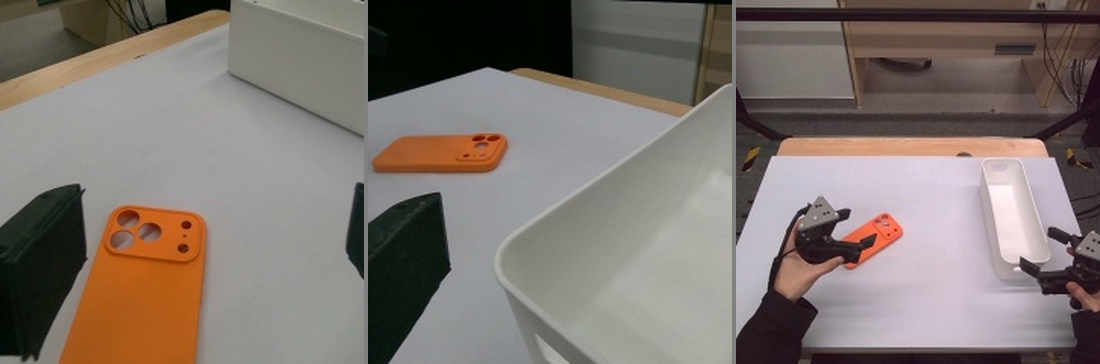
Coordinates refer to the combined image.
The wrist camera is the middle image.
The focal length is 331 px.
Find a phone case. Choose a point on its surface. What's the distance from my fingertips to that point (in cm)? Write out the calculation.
Where the fingertips would meet: pixel (602, 200), depth: about 11.2 cm
Phone case: pixel (441, 153), depth: about 38.9 cm
Forward = object depth - fingertip depth = 38.9 - 11.2 = 27.7 cm
Right of the fingertips: about -16.9 cm
Down from the fingertips: about -3.9 cm
Total distance = sqrt(forward^2 + right^2 + down^2) = sqrt(27.7^2 + (-16.9)^2 + (-3.9)^2) = 32.7 cm
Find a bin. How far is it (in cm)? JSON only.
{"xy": [681, 227], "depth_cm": 27.4}
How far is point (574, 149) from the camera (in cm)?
40.3
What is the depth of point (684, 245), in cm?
25.8
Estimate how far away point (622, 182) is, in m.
0.198
